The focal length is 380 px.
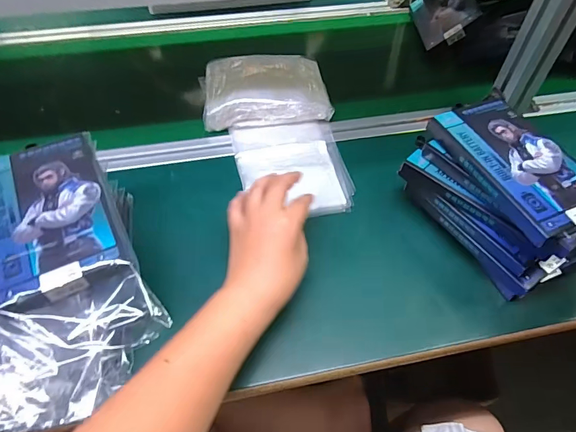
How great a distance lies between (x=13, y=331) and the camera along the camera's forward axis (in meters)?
0.297

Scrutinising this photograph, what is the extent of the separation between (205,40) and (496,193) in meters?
0.742

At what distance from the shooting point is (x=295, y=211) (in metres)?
0.364

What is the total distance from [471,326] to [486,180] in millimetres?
172

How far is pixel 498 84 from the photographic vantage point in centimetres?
54.7

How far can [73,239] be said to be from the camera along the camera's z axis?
0.315 meters

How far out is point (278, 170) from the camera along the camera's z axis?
49.4 centimetres

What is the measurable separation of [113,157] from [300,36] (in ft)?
1.954

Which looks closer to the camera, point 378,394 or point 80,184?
point 80,184

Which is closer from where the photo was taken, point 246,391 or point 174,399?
point 174,399

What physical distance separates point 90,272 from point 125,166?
0.177 m

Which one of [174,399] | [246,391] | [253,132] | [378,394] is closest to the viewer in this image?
[174,399]

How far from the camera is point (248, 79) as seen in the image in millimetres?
546

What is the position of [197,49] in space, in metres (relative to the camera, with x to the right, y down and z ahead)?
(-0.203, -0.373, 0.873)

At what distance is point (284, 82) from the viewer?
53.3 cm

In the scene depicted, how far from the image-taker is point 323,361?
451 mm

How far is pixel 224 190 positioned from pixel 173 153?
0.086 metres

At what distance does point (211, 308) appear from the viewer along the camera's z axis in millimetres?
319

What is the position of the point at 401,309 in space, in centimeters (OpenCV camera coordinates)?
(13.6, 11.1, 45.6)

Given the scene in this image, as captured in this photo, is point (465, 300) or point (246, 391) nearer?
point (246, 391)

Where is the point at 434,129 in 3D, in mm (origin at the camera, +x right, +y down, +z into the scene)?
(154, -91, 404)

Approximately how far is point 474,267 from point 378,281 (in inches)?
4.23

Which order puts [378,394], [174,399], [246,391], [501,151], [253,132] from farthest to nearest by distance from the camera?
[378,394] > [253,132] > [501,151] > [246,391] > [174,399]
